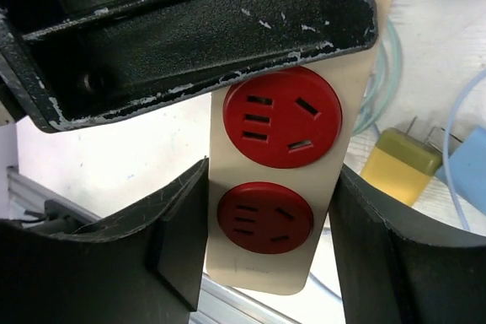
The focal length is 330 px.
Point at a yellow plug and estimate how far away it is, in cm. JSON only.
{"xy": [402, 164], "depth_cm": 21.4}
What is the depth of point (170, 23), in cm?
7.7
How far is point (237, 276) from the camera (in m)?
0.142
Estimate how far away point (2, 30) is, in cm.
6.8
